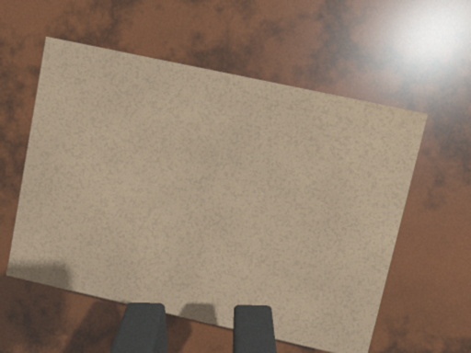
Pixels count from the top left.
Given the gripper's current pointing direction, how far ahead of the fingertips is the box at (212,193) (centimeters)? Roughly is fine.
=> around 5 cm
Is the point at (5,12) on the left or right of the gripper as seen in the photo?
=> left
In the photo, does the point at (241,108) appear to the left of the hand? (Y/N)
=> N
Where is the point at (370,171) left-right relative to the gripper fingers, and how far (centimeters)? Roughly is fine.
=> right: 7 cm
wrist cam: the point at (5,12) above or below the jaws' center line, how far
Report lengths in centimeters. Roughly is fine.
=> up: 10 cm
